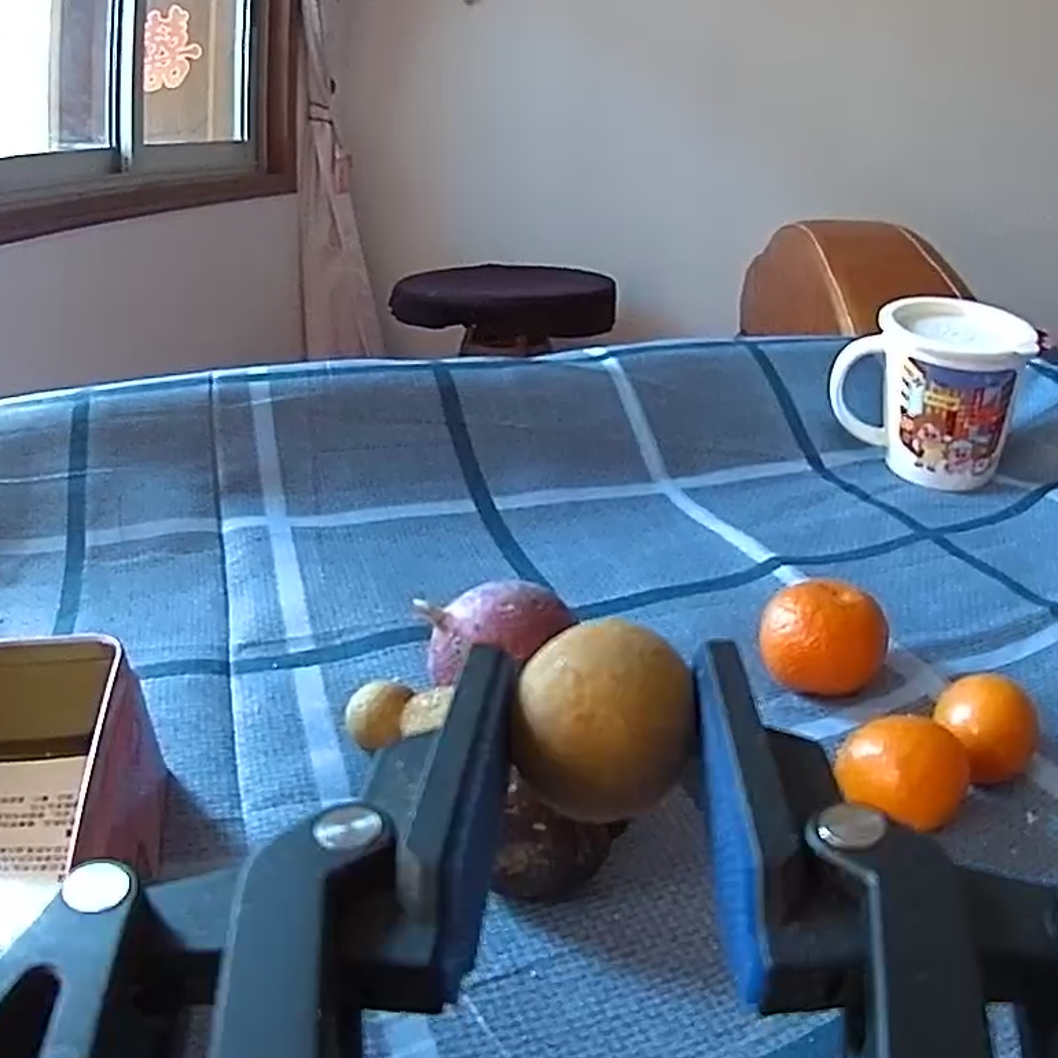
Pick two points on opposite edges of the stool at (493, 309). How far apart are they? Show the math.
True size ≈ 58.1 cm
Edges: (390, 309), (614, 309)
Size in pixels = 614 − 390 = 224 px
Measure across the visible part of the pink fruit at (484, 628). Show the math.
True size ≈ 4.5 cm
Edges: (429, 643), (568, 607)
Size in pixels = √((568 − 429)² + (643 − 607)²) = 144 px
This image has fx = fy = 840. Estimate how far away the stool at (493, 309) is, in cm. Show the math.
Distance = focal length × true size / size in pixels = 840 × 58.1 / 224 = 217.9 cm
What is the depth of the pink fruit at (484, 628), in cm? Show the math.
Distance = focal length × true size / size in pixels = 840 × 4.5 / 144 = 26.2 cm
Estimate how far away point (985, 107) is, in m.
2.24
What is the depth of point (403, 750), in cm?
9.5
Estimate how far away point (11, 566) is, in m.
0.32
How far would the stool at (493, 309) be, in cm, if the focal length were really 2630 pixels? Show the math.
Distance = focal length × true size / size in pixels = 2630 × 58.1 / 224 = 682.2 cm
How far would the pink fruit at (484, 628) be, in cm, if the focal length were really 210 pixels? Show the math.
Distance = focal length × true size / size in pixels = 210 × 4.5 / 144 = 6.6 cm
